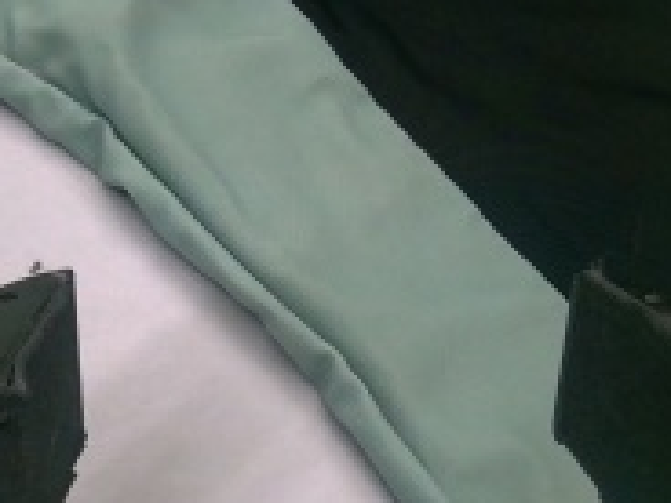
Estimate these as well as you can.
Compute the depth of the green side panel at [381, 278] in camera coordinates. 6.4 inches.
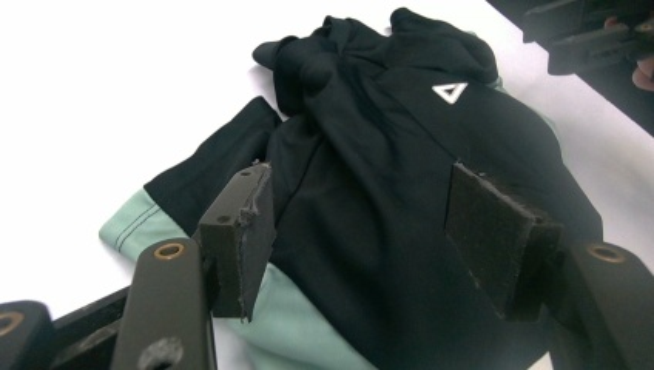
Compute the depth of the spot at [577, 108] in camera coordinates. 14.2 inches.
